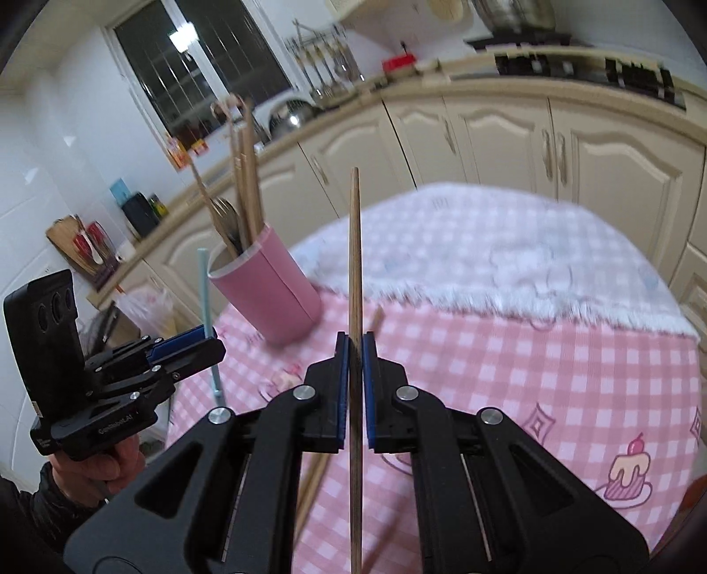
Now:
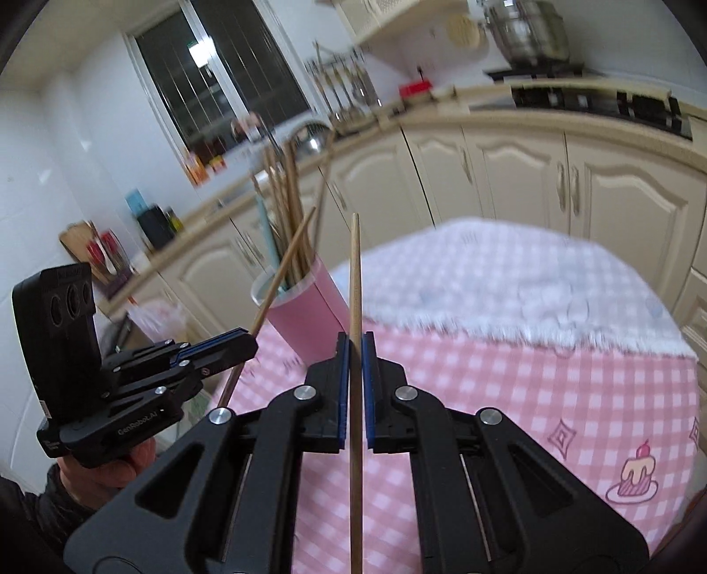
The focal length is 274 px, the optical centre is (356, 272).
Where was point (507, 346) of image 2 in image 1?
[476, 317]
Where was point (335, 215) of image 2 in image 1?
[316, 190]
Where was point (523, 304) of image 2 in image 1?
[496, 271]
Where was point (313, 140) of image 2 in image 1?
[293, 117]
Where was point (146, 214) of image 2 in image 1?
[130, 202]
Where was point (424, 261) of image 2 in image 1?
[391, 228]
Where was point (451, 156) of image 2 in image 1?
[433, 127]
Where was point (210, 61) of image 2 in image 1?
[190, 46]
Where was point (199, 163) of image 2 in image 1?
[181, 147]
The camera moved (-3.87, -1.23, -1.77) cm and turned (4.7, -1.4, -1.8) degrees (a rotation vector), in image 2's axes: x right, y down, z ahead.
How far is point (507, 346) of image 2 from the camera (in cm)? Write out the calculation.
Same point in image 1: (476, 317)
Lens distortion: too large to triangulate
Depth by eye ≈ 22.2 cm
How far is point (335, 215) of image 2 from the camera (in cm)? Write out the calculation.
Same point in image 1: (316, 190)
Lens distortion: small
Without the rotation = (316, 190) rotated by (-4.7, 1.4, 1.8) degrees = (326, 213)
Disparity in x = 326 - 335 = -9 px, too small to triangulate
Depth by eye ≈ 119.7 cm
